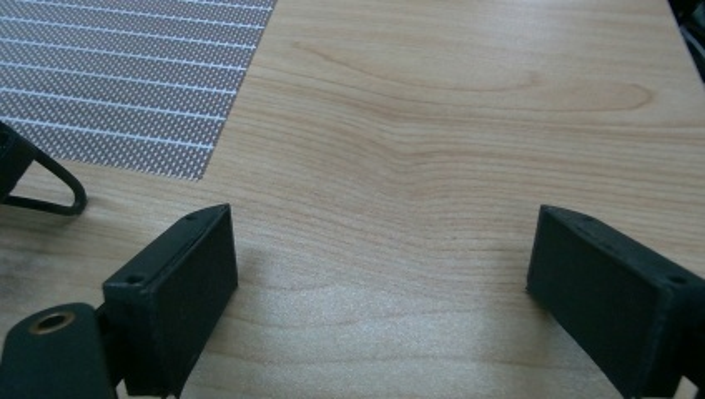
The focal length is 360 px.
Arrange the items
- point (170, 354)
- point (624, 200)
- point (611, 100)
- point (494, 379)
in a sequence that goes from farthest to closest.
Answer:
1. point (611, 100)
2. point (624, 200)
3. point (494, 379)
4. point (170, 354)

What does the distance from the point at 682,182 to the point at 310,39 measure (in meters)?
0.145

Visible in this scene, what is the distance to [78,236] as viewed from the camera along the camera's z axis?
107 millimetres

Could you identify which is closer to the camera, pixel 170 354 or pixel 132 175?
pixel 170 354

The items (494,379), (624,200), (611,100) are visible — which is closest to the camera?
(494,379)

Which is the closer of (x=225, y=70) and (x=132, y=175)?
(x=132, y=175)

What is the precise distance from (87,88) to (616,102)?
200mm

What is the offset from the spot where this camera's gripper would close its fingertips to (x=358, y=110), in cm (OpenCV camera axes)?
(-0.6, -3.9, 1.9)

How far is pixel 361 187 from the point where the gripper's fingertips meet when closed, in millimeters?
13

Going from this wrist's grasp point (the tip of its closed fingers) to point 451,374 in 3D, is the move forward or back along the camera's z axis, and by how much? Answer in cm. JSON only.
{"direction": "back", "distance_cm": 2.2}

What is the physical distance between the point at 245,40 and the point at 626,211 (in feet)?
0.499

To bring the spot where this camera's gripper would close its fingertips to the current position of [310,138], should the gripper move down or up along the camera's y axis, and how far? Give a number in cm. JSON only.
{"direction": "up", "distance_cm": 2.7}

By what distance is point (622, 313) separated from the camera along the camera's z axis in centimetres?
6.1

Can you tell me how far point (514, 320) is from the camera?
0.097 m

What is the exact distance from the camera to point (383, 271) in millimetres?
103

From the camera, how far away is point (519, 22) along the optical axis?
158 millimetres

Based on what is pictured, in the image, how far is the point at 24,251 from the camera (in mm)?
104

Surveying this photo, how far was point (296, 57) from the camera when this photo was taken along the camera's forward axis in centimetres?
14.5

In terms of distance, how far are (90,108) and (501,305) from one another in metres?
0.152

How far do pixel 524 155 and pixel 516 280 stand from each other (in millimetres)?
45

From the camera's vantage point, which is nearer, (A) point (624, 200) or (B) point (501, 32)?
(A) point (624, 200)

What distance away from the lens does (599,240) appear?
0.223ft

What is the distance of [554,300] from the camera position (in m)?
0.079

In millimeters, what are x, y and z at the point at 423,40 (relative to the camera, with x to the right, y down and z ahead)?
(30, -66, 151)

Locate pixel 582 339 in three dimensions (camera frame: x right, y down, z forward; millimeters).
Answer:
(46, 28, 71)

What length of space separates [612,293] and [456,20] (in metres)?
0.134

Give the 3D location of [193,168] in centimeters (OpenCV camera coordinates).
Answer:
(-5.2, -1.0, 11.9)
